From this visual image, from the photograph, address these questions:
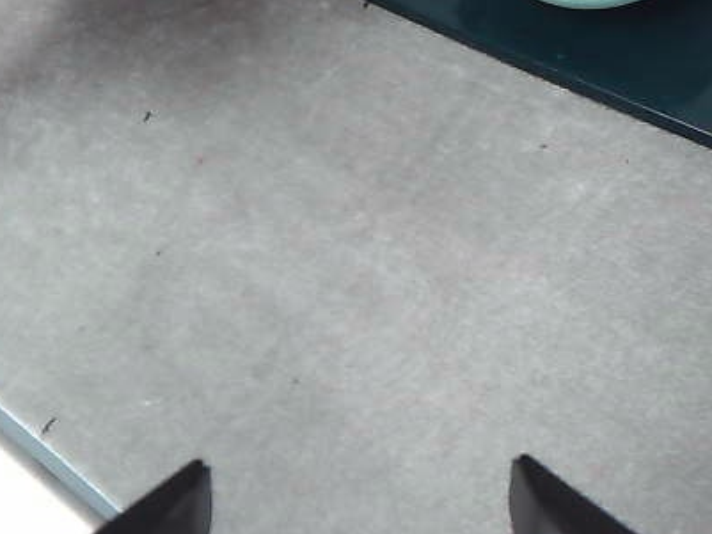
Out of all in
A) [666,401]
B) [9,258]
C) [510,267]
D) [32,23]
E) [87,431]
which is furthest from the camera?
[32,23]

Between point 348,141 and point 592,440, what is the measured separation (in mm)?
169

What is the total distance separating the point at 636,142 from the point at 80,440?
0.883ft

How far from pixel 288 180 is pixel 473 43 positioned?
0.340ft

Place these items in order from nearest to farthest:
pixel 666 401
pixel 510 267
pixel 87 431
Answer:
pixel 666 401 → pixel 510 267 → pixel 87 431

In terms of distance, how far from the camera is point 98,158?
40.8 cm

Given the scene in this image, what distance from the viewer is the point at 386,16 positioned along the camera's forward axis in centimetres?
38.7

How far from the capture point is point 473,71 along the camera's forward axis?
0.363 m

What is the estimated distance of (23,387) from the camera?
1.217 ft

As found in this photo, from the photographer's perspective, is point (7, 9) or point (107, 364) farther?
point (7, 9)

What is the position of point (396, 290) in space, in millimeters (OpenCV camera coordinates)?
(17, 10, 335)

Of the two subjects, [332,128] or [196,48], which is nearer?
[332,128]

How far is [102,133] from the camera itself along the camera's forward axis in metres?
0.413

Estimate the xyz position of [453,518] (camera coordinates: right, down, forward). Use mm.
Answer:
(36, 94, 296)

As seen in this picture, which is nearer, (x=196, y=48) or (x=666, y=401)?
(x=666, y=401)

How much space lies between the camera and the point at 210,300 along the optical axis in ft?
1.178

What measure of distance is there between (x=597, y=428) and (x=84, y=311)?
0.772 ft

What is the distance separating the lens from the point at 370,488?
0.308 m

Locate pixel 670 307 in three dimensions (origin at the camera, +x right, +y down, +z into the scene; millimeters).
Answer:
(118, 15, 301)

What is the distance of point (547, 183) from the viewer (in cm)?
33.3

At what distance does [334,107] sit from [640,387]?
0.185 m

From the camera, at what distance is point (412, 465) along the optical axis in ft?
1.006

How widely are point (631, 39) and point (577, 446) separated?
0.566ft
